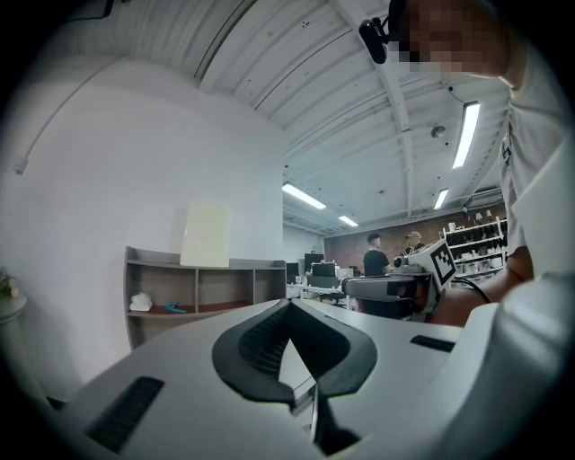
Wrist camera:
<question>Say the depth of the board at [204, 235]. (in feet)</question>
<answer>About 2.1 feet from the camera.</answer>
